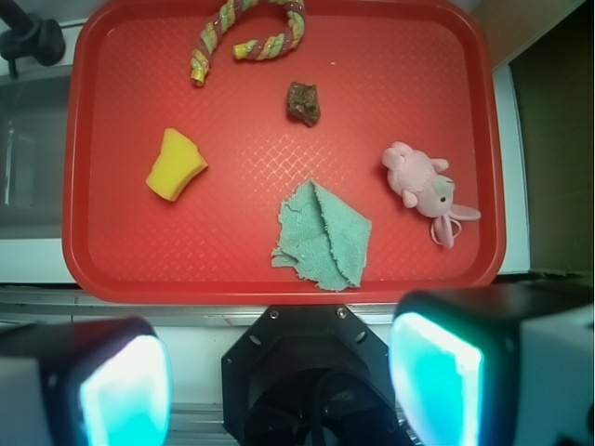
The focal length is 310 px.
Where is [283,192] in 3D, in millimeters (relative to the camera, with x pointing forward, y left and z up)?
(305, 0, 34)

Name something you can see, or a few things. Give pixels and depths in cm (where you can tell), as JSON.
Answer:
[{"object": "yellow sponge", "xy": [175, 166], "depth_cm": 27.0}, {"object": "pink-yellow twisted rope toy", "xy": [271, 46]}, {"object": "pink bunny", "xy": [423, 184], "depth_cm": 28.0}, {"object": "teal cloth", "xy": [321, 235], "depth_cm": 28.6}, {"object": "red tray", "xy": [122, 269], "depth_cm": 29.7}]

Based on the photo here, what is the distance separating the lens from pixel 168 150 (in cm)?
27.0

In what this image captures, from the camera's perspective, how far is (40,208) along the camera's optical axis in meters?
0.308

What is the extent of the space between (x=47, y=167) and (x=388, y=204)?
360 mm

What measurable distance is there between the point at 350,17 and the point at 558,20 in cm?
19.8

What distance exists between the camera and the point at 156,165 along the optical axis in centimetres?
26.9

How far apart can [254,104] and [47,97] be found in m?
0.234

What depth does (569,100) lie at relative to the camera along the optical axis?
0.843 feet

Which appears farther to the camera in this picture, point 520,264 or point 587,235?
point 520,264

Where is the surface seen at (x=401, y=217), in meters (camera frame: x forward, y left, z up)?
(0.307, -0.119, 0.010)

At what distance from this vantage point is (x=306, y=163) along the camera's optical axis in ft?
1.009

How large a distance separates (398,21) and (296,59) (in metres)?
0.124

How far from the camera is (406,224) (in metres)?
0.307

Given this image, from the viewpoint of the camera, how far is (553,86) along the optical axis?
10.74 inches

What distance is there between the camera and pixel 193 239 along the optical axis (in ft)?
0.984
